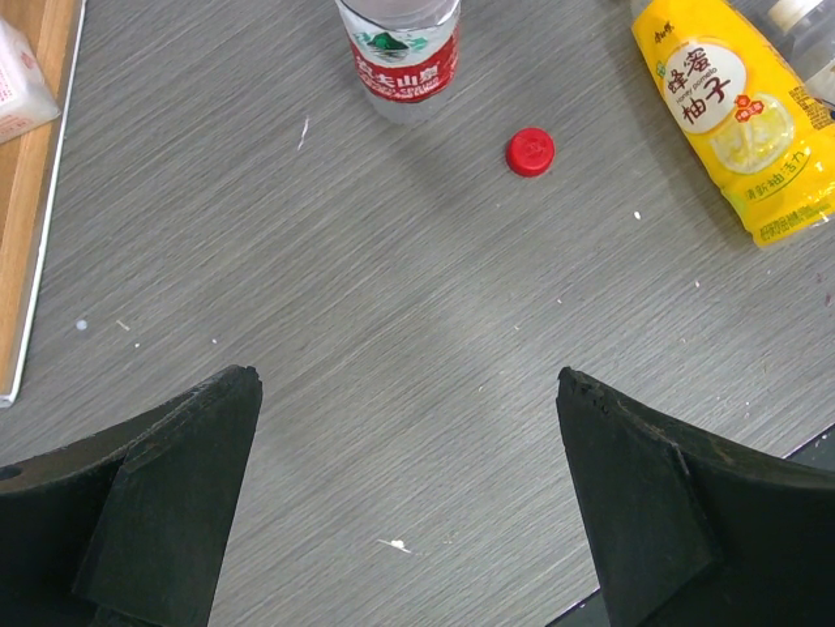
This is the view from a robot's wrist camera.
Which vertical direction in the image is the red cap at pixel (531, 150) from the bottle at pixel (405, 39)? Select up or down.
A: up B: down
B
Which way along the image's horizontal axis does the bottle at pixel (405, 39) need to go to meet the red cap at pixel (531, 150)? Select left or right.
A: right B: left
A
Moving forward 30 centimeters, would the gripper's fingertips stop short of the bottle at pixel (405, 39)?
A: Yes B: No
B
